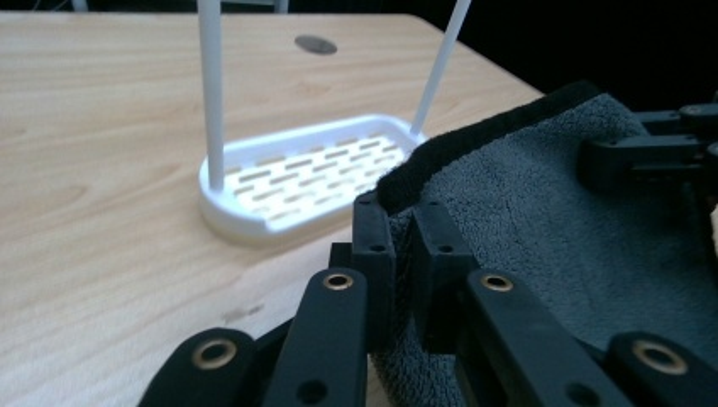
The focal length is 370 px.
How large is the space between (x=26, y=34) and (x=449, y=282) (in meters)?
0.393

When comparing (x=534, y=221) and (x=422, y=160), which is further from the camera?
(x=534, y=221)

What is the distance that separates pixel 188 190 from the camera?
0.224m

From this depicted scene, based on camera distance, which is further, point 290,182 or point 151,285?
point 290,182

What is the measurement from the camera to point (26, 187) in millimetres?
198

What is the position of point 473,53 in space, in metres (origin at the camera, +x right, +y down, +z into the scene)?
(0.167, -0.221, 0.537)

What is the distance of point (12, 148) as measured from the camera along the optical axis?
21.4cm

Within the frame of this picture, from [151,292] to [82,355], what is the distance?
0.035 metres

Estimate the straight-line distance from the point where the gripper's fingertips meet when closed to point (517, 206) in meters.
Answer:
0.064

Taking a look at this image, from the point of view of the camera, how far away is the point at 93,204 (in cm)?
20.0

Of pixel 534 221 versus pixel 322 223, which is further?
pixel 322 223

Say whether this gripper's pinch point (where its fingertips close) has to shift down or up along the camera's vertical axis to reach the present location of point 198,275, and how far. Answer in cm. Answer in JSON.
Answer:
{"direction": "down", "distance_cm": 2.9}

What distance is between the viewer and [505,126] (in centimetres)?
15.4

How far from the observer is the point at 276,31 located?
424 millimetres

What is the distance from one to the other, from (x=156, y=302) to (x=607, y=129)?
0.220m

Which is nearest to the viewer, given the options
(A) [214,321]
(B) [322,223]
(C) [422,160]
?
(C) [422,160]

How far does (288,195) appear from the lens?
0.223 meters

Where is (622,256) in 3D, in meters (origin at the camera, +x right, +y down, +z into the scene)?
(0.120, 0.024, 0.166)

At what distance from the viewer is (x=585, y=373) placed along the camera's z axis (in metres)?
0.048

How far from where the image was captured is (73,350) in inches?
5.87

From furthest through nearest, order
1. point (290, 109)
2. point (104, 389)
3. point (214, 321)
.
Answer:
1. point (290, 109)
2. point (214, 321)
3. point (104, 389)

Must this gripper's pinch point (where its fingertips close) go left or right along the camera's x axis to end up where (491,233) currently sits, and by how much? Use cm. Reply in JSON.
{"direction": "right", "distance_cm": 3.9}

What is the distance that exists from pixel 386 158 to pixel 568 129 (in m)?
0.135

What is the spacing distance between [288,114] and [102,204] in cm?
15.5

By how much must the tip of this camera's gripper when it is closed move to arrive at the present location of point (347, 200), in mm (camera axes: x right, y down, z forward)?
(-17, -9, 117)

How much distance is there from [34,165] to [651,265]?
32.7cm

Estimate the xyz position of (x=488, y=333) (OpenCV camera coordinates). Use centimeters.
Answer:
(2.1, 2.1, 6.0)
